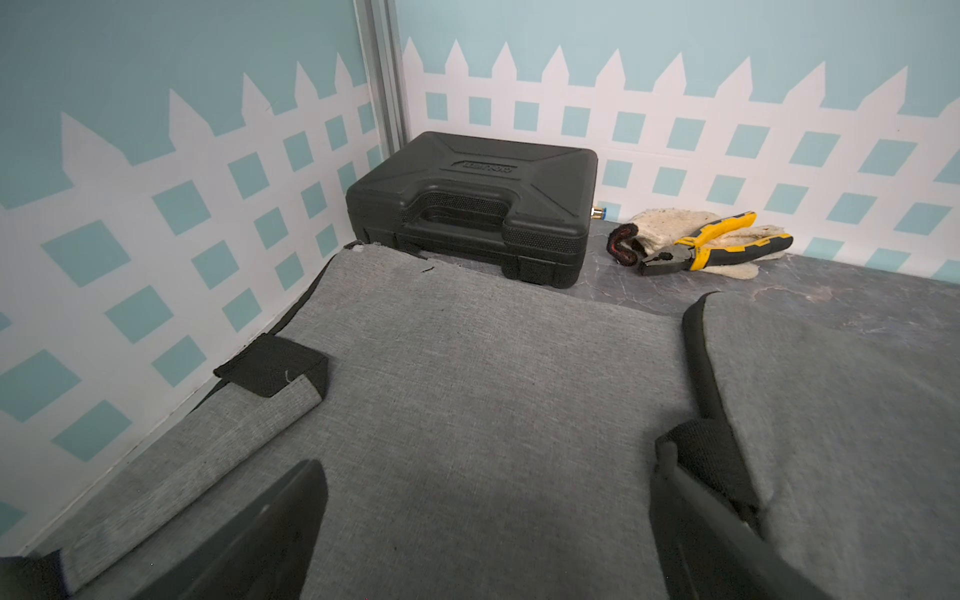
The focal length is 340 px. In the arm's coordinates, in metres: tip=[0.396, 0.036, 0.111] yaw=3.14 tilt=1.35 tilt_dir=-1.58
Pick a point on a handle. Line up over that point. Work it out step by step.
Handle: at (711, 257)
Spot straight below the gripper: (480, 566)
Gap right in the image ≈ 0.227 m
Gap up in the image ≈ 0.232 m
Image right, in the arm's axes = (cos(yaw), sin(yaw)) = (cos(3.14), sin(3.14)) = (-1.000, 0.002)
Image up, in the arm's axes = (-sin(yaw), cos(yaw)) = (-0.002, -1.000)
Move = gap right * image right + gap up * image up = 0.227 * (-1.000, 0.002) + 0.232 * (-0.002, -1.000) = (-0.227, -0.232) m
Goal = tip + move = (0.396, 0.036) + (-0.227, -0.232) = (0.169, -0.196) m
Distance to move = sqrt((-0.227)^2 + (-0.232)^2) = 0.325 m
Lined up before moving (within 0.02 m)? 0.325 >= 0.02, so no
